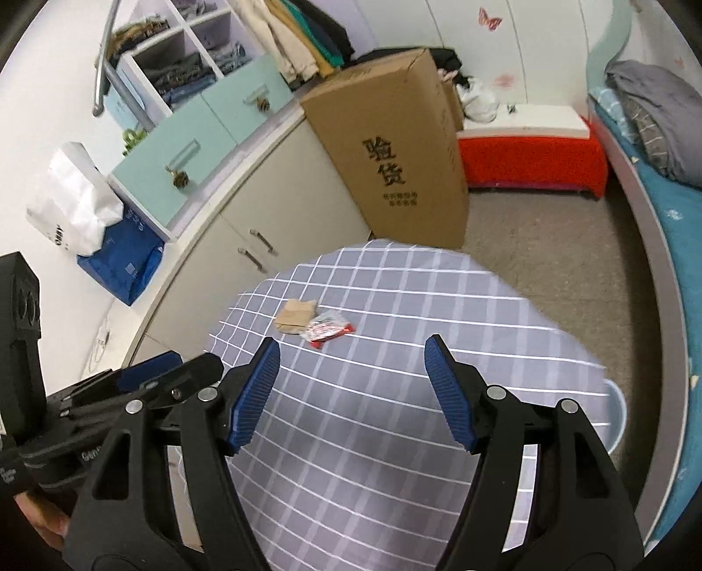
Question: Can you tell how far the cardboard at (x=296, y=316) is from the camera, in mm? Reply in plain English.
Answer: Along the camera's viewing axis, the cardboard at (x=296, y=316) is 362 mm out.

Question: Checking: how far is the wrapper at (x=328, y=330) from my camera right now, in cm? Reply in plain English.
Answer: The depth of the wrapper at (x=328, y=330) is 33.3 cm.

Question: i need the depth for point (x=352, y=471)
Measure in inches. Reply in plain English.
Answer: The camera sees point (x=352, y=471) at a depth of 8.8 in.

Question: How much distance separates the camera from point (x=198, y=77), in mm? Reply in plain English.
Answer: Measured from the camera, point (x=198, y=77) is 600 mm away.

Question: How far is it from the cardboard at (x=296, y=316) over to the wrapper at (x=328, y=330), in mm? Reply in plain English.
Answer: The vector from the cardboard at (x=296, y=316) to the wrapper at (x=328, y=330) has a length of 55 mm.

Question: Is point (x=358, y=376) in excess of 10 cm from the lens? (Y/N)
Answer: Y

